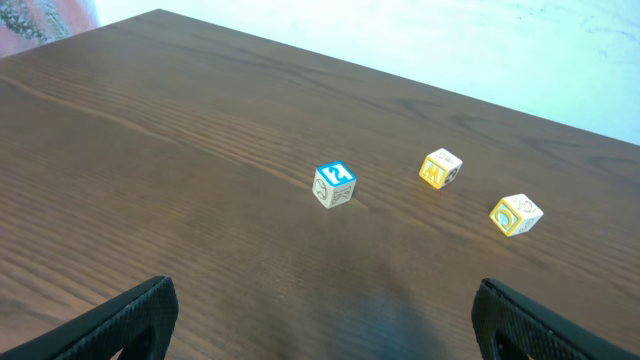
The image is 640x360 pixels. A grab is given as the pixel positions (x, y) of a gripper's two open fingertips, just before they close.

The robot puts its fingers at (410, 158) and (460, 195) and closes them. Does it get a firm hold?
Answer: Yes

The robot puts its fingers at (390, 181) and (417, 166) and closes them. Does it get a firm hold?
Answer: No

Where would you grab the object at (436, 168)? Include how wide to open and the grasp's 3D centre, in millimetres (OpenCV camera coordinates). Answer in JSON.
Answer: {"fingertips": [[416, 157], [460, 193]], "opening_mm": 68, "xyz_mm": [131, -7, 373]}

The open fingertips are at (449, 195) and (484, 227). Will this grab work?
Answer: No

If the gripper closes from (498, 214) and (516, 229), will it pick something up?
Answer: No

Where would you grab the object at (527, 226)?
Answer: [[489, 206], [527, 239]]

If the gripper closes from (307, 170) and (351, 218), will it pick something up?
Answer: Yes

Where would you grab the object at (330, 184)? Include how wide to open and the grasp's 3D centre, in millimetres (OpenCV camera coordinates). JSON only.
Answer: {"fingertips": [[304, 209], [358, 178]], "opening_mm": 76, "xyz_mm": [10, 12, 323]}

